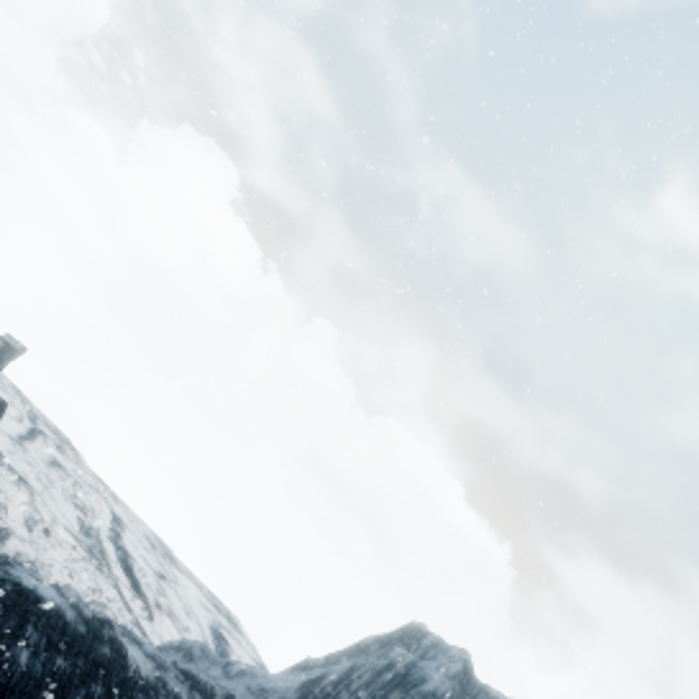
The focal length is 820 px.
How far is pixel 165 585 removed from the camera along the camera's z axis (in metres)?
57.6

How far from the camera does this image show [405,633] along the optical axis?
139ft

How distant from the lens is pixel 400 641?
41.7 meters

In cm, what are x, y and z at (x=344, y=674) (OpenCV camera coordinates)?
(14, 1460, 3667)

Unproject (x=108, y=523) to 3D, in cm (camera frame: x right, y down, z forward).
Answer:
(-1463, 1142, 5625)

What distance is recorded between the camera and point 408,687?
3588cm

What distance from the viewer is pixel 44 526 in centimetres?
4203

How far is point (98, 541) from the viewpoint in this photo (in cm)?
4949

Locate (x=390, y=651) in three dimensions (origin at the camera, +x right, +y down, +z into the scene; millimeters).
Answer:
(2250, 14121, 37804)

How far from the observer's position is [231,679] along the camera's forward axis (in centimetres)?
3796

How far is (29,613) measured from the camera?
19.8m

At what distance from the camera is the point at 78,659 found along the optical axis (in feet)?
67.6
